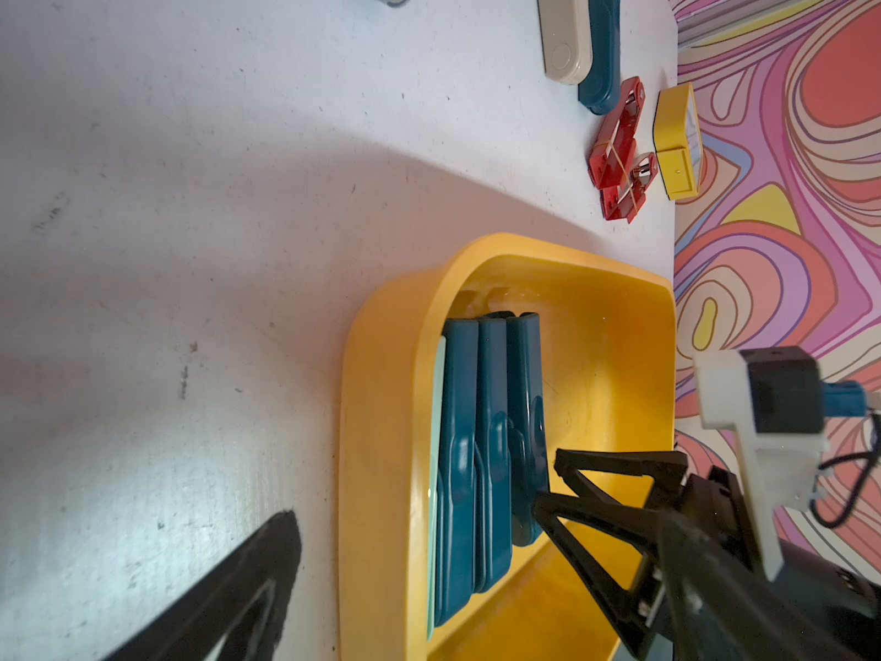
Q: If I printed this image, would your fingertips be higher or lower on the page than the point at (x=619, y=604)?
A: In the image, the fingertips appear higher than the point at (x=619, y=604).
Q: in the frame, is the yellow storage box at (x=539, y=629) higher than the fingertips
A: No.
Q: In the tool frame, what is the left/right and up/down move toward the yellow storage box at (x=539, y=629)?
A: It's 4.5 centimetres to the right and 19.9 centimetres down in the gripper's frame.
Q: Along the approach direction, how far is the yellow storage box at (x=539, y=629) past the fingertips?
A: Close to 7.4 centimetres.
